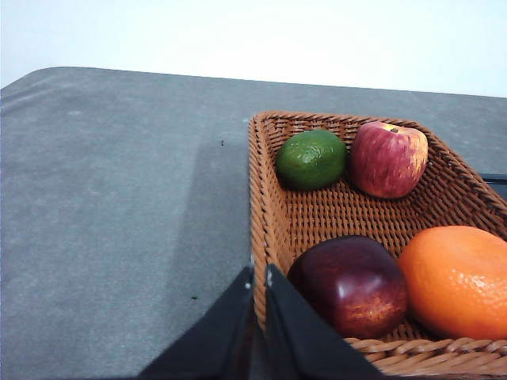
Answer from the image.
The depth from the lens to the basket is 25.6 cm.
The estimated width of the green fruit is 7.1 cm.
